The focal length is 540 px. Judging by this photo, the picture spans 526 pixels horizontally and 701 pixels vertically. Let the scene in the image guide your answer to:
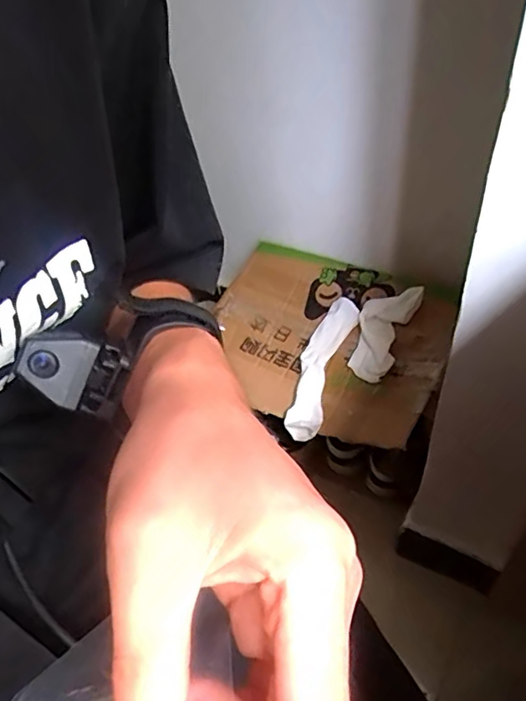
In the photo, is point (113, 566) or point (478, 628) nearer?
point (113, 566)

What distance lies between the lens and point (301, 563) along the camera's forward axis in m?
0.13

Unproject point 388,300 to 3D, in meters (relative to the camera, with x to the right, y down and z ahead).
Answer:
(0.219, -0.082, 0.932)

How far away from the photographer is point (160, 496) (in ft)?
0.48

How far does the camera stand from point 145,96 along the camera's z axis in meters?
0.26

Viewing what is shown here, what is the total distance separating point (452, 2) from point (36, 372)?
2.403 feet

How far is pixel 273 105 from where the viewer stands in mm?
1111

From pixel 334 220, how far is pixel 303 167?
0.386 feet

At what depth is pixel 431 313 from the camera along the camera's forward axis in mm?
897

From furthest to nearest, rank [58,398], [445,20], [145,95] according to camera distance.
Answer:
1. [445,20]
2. [145,95]
3. [58,398]

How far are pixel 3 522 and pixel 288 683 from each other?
0.835ft

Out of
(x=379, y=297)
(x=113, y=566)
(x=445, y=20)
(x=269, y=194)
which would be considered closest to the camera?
(x=113, y=566)

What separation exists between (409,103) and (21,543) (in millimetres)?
852

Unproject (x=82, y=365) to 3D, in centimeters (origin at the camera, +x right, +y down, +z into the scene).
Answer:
(-7.7, 0.8, 24.0)

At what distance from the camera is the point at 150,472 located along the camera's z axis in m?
0.15

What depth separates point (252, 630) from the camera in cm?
16.4

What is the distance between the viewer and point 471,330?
0.74m

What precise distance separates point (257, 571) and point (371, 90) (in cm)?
96.1

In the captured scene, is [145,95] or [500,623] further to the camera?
[500,623]

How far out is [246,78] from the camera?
1.13 m

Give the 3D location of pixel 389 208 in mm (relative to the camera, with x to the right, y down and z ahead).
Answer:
(241, -260, 1038)

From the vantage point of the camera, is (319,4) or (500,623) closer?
(500,623)

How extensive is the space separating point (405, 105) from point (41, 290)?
822 millimetres
